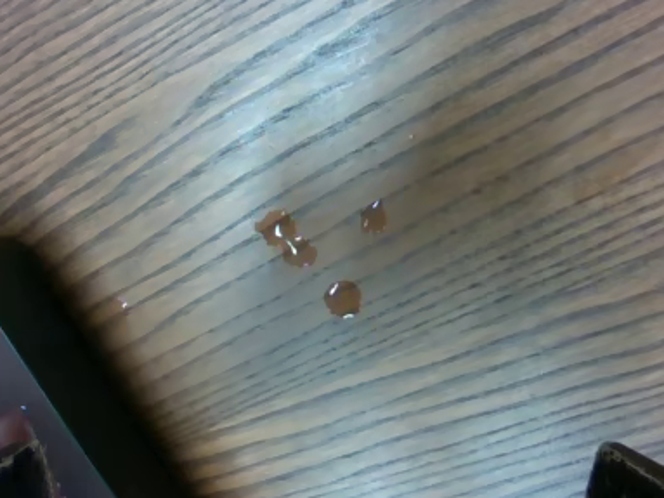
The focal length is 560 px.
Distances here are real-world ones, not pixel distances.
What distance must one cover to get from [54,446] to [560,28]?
0.245 metres

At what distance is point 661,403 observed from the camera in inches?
7.98

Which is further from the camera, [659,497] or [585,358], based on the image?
[585,358]

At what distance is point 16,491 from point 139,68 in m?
0.145

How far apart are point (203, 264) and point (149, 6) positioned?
0.290ft

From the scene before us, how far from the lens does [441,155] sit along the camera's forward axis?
18.7 centimetres

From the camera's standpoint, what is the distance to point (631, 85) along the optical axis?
17.6 cm

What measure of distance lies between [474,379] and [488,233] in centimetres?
5.5

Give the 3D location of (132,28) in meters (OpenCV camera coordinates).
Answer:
(-0.066, -0.073, 0.185)

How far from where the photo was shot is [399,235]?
0.195 meters

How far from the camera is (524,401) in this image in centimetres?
20.8

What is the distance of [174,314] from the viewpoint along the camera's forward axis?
0.212 metres

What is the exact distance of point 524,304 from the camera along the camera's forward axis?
0.648 ft

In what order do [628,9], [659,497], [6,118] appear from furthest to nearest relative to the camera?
1. [6,118]
2. [628,9]
3. [659,497]

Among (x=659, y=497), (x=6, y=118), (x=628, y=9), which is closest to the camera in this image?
(x=659, y=497)

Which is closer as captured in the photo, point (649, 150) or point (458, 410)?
point (649, 150)

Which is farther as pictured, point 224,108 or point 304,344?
point 304,344

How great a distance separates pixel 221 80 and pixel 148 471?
0.149 meters

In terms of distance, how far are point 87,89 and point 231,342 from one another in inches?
4.08

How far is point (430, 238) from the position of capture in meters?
0.195

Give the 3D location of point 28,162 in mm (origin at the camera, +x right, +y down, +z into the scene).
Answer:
(-110, -31, 201)

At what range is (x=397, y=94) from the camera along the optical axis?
7.21 inches

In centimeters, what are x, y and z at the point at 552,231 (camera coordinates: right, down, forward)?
(7.3, -0.6, 19.0)
